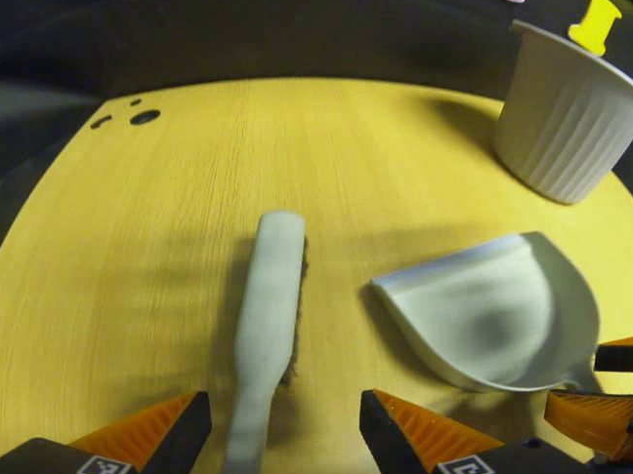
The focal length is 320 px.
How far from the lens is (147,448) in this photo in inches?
2.72

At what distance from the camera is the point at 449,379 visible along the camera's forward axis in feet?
0.670

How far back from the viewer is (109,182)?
1.093 ft

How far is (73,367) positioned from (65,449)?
19.8 cm

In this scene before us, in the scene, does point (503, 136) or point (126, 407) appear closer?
point (126, 407)

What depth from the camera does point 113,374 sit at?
7.49 inches

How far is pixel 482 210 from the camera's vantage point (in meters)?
0.327

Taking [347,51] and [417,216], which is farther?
[347,51]

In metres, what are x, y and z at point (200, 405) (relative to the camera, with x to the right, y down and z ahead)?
(-0.053, 0.091, 0.121)

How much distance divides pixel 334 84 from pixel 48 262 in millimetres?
560

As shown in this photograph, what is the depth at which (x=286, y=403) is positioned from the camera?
194mm

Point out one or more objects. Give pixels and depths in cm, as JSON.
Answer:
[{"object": "broom", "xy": [270, 332], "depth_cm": 16.7}, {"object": "desk", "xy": [123, 293], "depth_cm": 23.8}]

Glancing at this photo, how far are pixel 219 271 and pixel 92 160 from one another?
1.048ft

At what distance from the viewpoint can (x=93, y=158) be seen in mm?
371

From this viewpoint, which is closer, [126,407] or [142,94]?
[126,407]

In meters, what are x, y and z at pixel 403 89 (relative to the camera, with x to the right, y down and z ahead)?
(0.179, -0.330, 0.537)

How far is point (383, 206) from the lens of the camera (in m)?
0.321

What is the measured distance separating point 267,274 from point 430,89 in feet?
1.938
